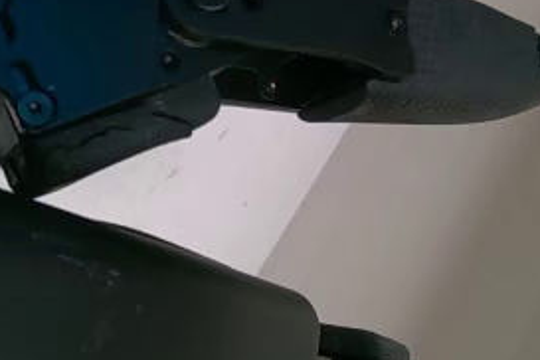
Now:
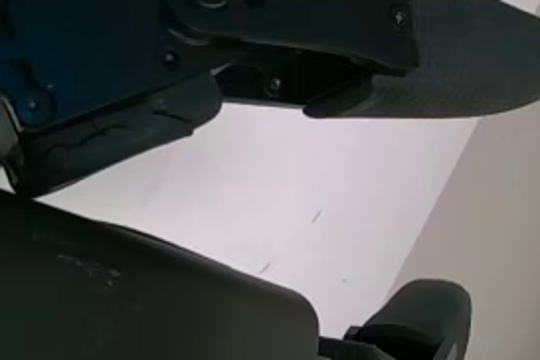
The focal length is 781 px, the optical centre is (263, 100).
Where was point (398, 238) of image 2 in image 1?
[298, 173]
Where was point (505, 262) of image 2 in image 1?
[398, 218]
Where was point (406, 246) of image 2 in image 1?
[305, 182]
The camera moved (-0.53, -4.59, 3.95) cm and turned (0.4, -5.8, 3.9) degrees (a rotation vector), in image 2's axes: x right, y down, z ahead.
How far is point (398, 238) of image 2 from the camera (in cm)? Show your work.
In image 1: (298, 173)
Lens distortion: small
Without the rotation = (298, 173) rotated by (-0.4, 5.8, -3.9) degrees = (383, 174)
Shift in y = 174 - 238 = -64 px
Pixels from centre = 174 - 100 = 74 px
Depth = (focal length * move down - pixels from centre * move ahead) / shift = (781 * (-4.59) - 74 * 3.95) / (-64) = (-3584.79 - 292.3) / (-64) = -3877.09 / (-64) = 60.6 cm
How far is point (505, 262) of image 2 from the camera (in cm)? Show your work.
In image 1: (398, 218)
Lens distortion: small
Without the rotation = (398, 218) rotated by (-0.4, 5.8, -3.9) degrees = (489, 214)
Shift in y = 214 - 262 = -48 px
Pixels from centre = 214 - 100 = 114 px
Depth = (focal length * move down - pixels from centre * move ahead) / shift = (781 * (-4.59) - 114 * 3.95) / (-48) = (-3584.79 - 450.3) / (-48) = -4035.09 / (-48) = 84.1 cm
